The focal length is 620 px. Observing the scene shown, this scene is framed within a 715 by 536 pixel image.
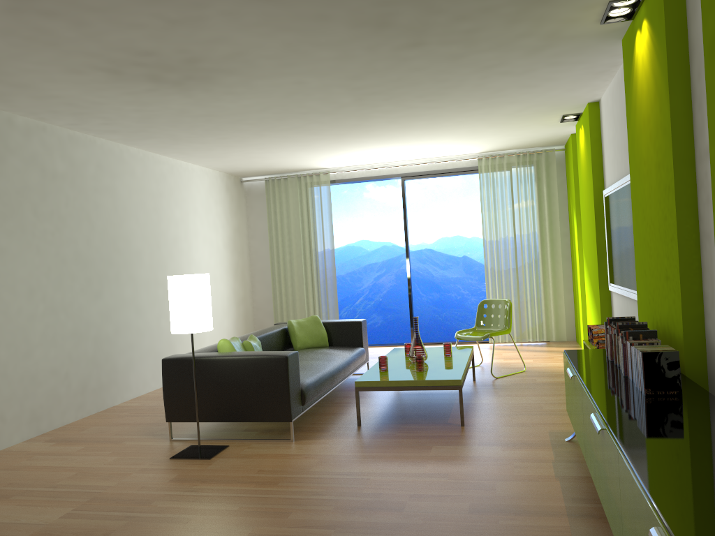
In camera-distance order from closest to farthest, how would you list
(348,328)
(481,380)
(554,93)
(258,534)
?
(258,534) < (554,93) < (481,380) < (348,328)

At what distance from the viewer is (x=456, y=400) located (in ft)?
17.7

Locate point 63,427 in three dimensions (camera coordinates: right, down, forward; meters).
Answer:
(-2.52, 1.37, 5.31)

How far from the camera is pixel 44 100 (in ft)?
15.4

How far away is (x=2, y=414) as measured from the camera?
4739mm

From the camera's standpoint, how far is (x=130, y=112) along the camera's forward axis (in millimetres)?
5201

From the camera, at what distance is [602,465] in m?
2.50

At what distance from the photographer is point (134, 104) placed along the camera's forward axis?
4.97m

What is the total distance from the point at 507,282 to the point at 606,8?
5183mm

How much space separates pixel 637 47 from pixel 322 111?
2.73m

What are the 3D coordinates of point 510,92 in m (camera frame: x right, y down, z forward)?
(1.32, -1.52, 5.35)

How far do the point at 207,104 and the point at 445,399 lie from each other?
3.24 meters

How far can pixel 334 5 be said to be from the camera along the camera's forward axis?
3.31 metres

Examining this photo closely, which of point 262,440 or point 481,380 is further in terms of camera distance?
point 481,380

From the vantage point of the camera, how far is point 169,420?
4649mm

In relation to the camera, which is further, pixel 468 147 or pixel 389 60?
pixel 468 147

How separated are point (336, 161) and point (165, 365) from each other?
450cm

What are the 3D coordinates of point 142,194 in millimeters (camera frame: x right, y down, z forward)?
(-2347, -803, 6746)

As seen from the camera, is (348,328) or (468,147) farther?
(468,147)

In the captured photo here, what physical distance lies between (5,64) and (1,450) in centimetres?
283

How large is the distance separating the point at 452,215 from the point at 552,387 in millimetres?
9529

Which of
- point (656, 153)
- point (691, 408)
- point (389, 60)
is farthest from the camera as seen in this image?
point (389, 60)

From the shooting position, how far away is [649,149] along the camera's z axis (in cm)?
358
